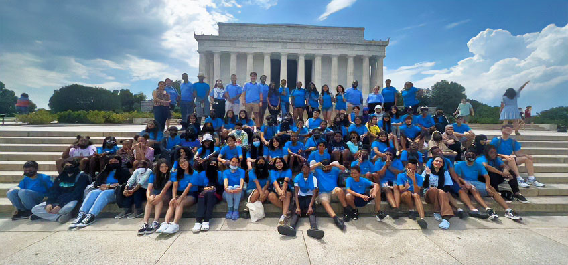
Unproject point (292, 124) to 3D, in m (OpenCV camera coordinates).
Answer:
(0.34, -0.34, 9.35)

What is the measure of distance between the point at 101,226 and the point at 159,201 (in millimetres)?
1381

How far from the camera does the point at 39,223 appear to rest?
5.47 meters

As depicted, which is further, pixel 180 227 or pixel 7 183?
pixel 7 183

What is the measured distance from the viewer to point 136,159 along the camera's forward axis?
6.72 m

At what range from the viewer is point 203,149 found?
729cm

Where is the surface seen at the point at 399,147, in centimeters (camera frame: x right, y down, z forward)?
(423, 55, 847)

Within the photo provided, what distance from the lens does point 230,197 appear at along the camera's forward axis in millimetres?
5828

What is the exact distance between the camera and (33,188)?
19.2 ft

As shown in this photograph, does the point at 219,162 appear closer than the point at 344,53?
Yes

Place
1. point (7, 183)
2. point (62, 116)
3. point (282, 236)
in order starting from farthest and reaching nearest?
1. point (62, 116)
2. point (7, 183)
3. point (282, 236)

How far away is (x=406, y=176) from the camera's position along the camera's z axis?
6.01 metres

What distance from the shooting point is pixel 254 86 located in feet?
34.8

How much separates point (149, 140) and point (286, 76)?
114ft

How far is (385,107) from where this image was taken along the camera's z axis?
11.4 meters

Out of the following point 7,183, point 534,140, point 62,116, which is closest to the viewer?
point 7,183

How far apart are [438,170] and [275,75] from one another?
139 feet

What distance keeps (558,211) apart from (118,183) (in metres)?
12.0

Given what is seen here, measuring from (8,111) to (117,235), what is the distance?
71062 mm

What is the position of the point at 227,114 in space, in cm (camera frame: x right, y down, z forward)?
(-224, -70, 917)

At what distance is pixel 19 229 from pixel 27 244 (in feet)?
3.66

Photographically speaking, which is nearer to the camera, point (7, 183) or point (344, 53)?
point (7, 183)

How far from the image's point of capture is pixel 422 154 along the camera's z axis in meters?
7.83
